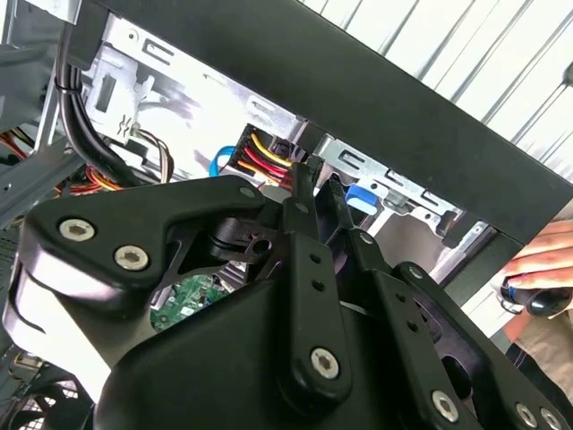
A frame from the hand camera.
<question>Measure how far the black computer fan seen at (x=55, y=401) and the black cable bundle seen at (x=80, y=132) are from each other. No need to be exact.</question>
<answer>303 millimeters</answer>
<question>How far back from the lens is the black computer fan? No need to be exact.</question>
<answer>349 millimeters</answer>
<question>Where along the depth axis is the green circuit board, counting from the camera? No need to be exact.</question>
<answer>397 millimeters</answer>
